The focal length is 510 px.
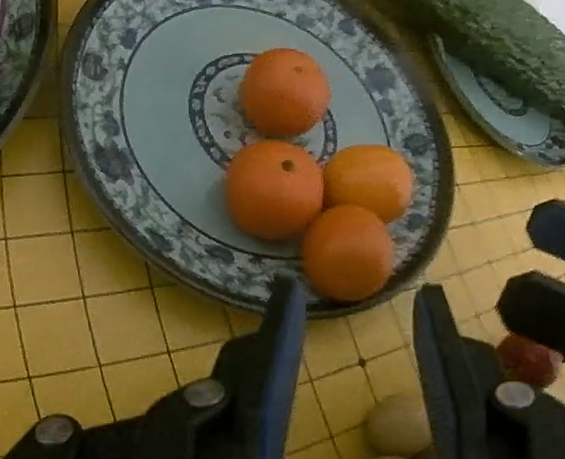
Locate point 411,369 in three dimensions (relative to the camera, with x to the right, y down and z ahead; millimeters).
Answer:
(51, 59, 197)

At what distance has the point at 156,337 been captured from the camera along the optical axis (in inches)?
6.30

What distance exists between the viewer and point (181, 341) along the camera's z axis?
0.163 meters

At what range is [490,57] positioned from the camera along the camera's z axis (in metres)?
0.261

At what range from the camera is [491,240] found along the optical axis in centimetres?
24.7

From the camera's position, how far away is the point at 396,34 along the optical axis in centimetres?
27.7

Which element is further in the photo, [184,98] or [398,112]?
[398,112]

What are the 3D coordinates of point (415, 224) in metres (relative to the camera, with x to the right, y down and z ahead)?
(0.057, -0.002, 0.210)

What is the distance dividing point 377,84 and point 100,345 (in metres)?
0.177

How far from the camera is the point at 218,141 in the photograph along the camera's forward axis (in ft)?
0.630

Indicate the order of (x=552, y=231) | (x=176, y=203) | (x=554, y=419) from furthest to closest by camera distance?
(x=176, y=203), (x=552, y=231), (x=554, y=419)

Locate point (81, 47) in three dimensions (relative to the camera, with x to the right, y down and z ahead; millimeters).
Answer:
(-75, -63, 165)

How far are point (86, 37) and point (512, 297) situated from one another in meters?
0.167

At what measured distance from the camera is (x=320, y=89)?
187 millimetres

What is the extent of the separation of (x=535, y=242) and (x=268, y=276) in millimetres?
91

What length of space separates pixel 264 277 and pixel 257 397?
0.302 ft

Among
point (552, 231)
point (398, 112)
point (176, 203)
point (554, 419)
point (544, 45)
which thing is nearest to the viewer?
point (554, 419)

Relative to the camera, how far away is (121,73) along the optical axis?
181mm

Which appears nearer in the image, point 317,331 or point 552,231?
point 552,231

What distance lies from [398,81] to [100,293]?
0.571ft

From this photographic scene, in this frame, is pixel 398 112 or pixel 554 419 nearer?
pixel 554 419

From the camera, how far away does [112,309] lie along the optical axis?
0.157 metres
